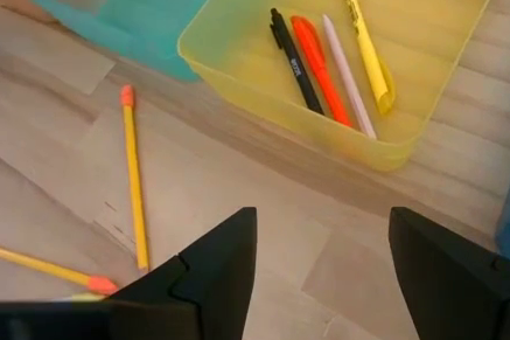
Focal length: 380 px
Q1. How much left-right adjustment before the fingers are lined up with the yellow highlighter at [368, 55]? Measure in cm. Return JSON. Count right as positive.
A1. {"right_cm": 4.9}

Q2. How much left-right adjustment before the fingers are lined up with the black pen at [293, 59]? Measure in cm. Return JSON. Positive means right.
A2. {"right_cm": -1.3}

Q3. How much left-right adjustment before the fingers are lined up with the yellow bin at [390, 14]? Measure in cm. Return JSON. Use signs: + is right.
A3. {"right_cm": 7.3}

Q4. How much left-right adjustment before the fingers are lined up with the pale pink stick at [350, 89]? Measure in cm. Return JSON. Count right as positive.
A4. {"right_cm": 3.3}

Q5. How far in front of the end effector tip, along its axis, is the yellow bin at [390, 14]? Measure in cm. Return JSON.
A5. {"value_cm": 26.1}

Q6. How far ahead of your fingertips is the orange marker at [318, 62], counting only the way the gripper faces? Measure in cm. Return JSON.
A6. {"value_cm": 22.9}

